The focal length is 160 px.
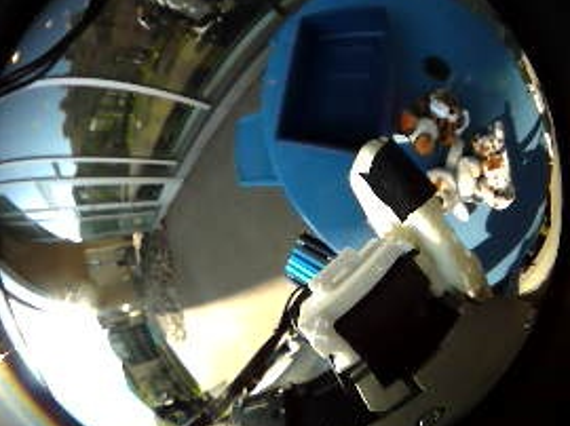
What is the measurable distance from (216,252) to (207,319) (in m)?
1.78

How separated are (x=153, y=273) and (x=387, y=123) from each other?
19.567ft

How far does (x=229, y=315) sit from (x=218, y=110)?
2823 millimetres

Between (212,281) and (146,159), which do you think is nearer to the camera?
(146,159)

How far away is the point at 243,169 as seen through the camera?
980 millimetres

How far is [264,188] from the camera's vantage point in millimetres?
1484

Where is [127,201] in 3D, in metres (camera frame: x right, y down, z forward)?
(-2.959, -0.133, 2.178)

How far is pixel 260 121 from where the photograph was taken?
86.2 cm

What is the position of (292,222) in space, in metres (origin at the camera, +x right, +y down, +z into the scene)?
(0.064, 0.082, 1.372)

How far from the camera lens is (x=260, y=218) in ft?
5.12

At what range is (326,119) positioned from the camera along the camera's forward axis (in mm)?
367

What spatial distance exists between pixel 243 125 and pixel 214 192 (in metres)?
1.24

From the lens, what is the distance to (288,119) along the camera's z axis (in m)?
0.35

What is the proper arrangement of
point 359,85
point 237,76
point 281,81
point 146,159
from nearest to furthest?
1. point 359,85
2. point 281,81
3. point 237,76
4. point 146,159

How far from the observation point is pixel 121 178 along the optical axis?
1.58 meters

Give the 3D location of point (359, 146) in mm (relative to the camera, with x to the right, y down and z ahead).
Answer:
(177, -149, 337)

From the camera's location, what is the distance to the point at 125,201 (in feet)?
7.03

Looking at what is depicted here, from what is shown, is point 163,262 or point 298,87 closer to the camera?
point 298,87

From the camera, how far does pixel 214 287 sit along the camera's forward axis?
227.0cm

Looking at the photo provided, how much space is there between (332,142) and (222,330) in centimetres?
325.6

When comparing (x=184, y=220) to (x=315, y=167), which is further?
(x=184, y=220)

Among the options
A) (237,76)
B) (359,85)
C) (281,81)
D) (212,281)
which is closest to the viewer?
(359,85)

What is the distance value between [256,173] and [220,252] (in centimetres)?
150.4
